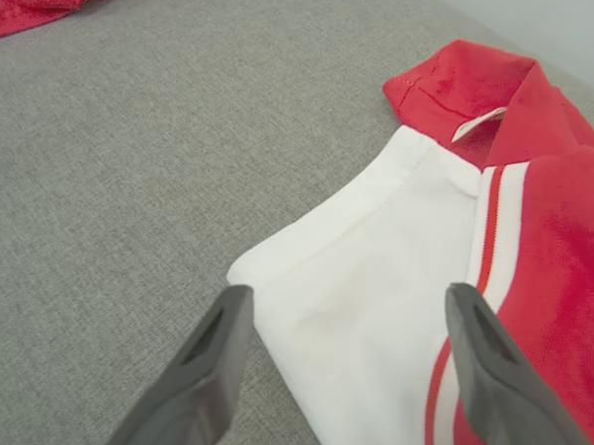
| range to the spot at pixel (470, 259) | 16 centimeters |
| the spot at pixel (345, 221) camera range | 19 centimeters |
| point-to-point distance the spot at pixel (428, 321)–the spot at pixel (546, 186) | 6 centimeters |
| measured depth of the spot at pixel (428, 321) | 16 centimeters |
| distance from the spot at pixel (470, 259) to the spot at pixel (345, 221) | 5 centimeters |
